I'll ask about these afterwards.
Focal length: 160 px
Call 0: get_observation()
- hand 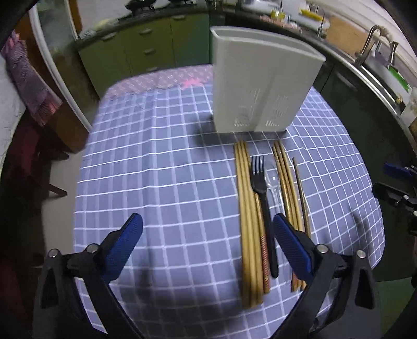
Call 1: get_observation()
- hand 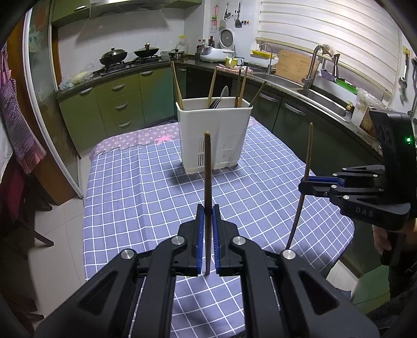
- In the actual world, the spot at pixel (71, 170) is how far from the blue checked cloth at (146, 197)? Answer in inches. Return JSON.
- {"answer_in": 50.8}
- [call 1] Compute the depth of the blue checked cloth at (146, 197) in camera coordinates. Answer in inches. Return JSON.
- {"answer_in": 12.4}
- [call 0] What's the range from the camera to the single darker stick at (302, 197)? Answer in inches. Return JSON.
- {"answer_in": 8.3}
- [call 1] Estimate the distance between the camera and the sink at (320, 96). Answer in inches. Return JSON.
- {"answer_in": 34.3}
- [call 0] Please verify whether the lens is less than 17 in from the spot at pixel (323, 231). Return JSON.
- {"answer": true}
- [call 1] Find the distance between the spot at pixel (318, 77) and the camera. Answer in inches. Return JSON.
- {"answer_in": 36.0}
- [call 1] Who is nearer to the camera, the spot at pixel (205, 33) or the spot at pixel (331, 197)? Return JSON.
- {"answer": "spot at pixel (331, 197)"}
